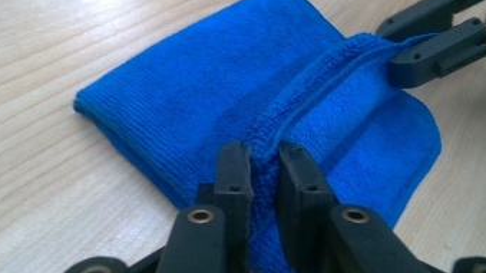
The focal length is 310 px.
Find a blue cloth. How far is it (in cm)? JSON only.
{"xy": [258, 78], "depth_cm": 16.8}
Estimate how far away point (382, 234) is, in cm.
6.1
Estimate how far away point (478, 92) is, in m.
0.24
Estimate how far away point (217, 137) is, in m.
0.14
